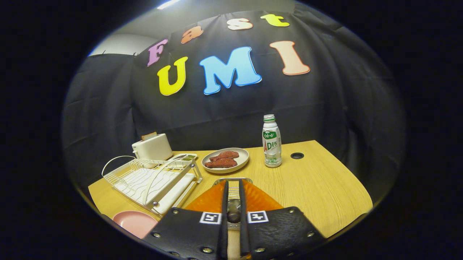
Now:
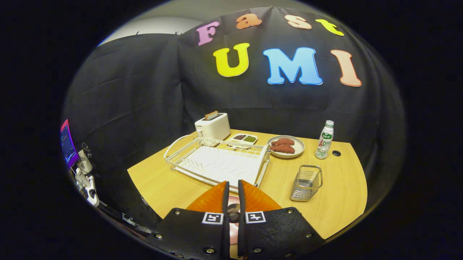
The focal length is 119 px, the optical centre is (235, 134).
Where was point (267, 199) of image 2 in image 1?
on the gripper
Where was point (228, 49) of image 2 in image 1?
[169, 66]
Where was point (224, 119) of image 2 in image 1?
[161, 139]
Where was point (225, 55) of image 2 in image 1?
[166, 72]
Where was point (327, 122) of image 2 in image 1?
[265, 116]
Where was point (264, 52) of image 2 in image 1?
[200, 63]
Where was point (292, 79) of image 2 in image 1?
[227, 84]
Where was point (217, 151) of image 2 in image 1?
[150, 172]
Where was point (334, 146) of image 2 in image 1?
[293, 148]
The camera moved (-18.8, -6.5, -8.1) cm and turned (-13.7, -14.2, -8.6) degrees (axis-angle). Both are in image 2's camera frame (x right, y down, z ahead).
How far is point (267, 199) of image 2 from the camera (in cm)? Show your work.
In image 1: it moves with the camera, so can't triangulate
Estimated depth ~ 9.0 cm
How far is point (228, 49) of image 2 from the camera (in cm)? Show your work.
In image 1: (169, 66)
Lens distortion: too large to triangulate
Estimated depth ~ 67.2 cm
